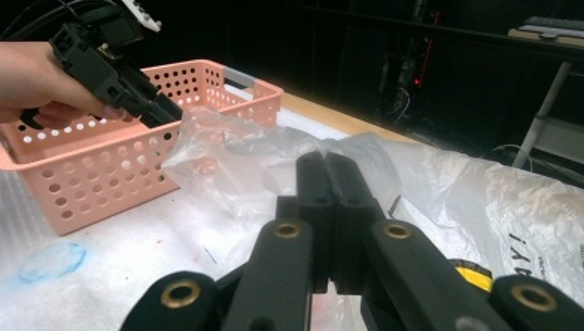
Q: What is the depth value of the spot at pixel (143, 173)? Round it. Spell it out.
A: Thirty-three centimetres.
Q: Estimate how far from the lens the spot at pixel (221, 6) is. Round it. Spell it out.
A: One hundred forty-two centimetres.
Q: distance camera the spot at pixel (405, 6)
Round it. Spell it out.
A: One hundred seventy centimetres.
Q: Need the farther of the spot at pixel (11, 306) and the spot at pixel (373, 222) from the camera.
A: The spot at pixel (11, 306).
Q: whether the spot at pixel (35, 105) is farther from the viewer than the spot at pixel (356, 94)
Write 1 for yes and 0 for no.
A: 0
